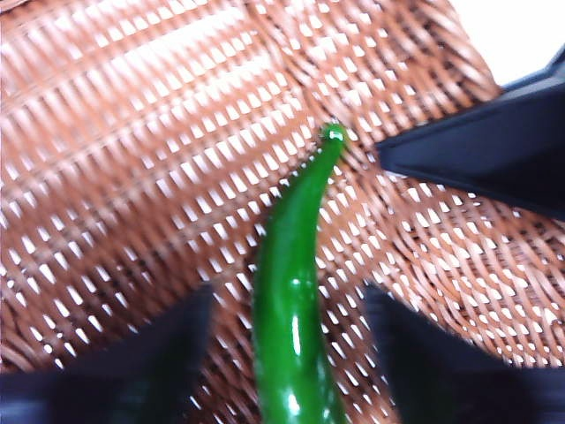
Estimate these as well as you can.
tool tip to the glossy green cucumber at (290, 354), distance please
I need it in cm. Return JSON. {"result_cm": 4.3}
